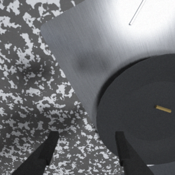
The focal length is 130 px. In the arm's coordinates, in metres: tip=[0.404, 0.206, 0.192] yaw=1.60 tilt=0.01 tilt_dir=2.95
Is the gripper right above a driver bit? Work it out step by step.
Driver bit: pixel (137, 12)
Going straight down, the gripper lands at: (91, 87)
Gap right in the image: about 0.074 m
Gap up in the image: about 0.130 m
Image right, in the arm's axes = (cos(yaw), sin(yaw)) = (cos(1.60), sin(1.60)) = (-0.029, 1.000)
Image up, in the arm's axes = (-sin(yaw), cos(yaw)) = (-1.000, -0.029)
Move = gap right * image right + gap up * image up = 0.074 * (-0.029, 1.000) + 0.130 * (-1.000, -0.029) = (-0.132, 0.070) m
Goal = tip + move = (0.404, 0.206) + (-0.132, 0.070) = (0.272, 0.276) m
Distance to move = sqrt((-0.132)^2 + 0.070^2) = 0.149 m
Lined up (within 0.02 m)? 0.149 >= 0.02, so no
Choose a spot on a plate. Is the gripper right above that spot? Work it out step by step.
Plate: pixel (153, 125)
Going straight down, the gripper lands at: (91, 87)
Gap right in the image: about 0.137 m
Gap up in the image: about -0.089 m
Image right, in the arm's axes = (cos(yaw), sin(yaw)) = (cos(1.60), sin(1.60)) = (-0.029, 1.000)
Image up, in the arm's axes = (-sin(yaw), cos(yaw)) = (-1.000, -0.029)
Move = gap right * image right + gap up * image up = 0.137 * (-0.029, 1.000) + (-0.089) * (-1.000, -0.029) = (0.085, 0.140) m
Goal = tip + move = (0.404, 0.206) + (0.085, 0.140) = (0.489, 0.346) m
Distance to move = sqrt(0.085^2 + 0.140^2) = 0.164 m
Lined up (within 0.02 m)? 0.164 >= 0.02, so no
